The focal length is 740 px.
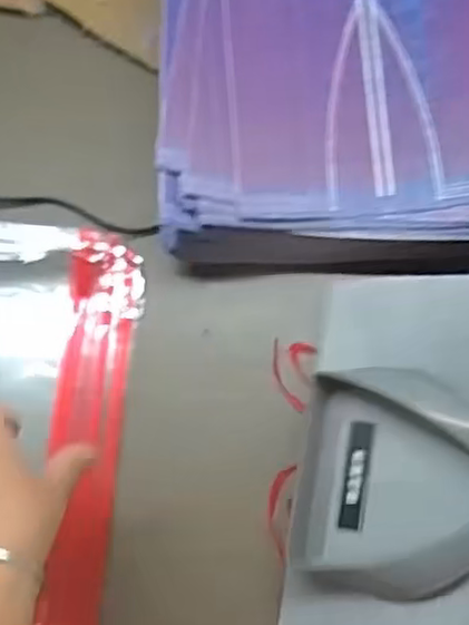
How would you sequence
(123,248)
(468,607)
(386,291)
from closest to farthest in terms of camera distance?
(468,607), (386,291), (123,248)

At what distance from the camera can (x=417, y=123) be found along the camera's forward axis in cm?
55.0

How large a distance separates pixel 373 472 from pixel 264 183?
0.217m

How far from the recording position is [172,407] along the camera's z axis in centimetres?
55.5

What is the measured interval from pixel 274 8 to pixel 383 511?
1.212 feet

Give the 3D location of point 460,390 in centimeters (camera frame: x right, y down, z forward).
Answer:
(15.0, 5.1, 47.8)

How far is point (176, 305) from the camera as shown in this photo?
0.575m

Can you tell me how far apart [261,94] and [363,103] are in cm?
7.5

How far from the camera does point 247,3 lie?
0.575 meters

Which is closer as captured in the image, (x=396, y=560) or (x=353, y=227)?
(x=396, y=560)

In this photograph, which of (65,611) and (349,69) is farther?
(349,69)

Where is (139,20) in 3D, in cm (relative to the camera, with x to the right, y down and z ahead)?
(-7.2, -22.7, 64.6)

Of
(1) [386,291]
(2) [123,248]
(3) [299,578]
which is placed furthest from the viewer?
(2) [123,248]

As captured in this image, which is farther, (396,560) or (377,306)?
(377,306)

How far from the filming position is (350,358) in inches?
20.81

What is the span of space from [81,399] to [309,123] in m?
0.260

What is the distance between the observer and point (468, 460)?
456mm

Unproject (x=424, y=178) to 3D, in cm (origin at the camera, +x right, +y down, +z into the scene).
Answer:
(13.7, -9.4, 54.0)

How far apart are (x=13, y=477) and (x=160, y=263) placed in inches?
8.88

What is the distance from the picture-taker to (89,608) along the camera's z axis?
50.5 cm

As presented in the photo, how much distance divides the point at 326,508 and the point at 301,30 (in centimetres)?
34.6

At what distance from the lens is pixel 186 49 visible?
1.827 feet

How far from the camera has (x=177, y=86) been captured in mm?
550
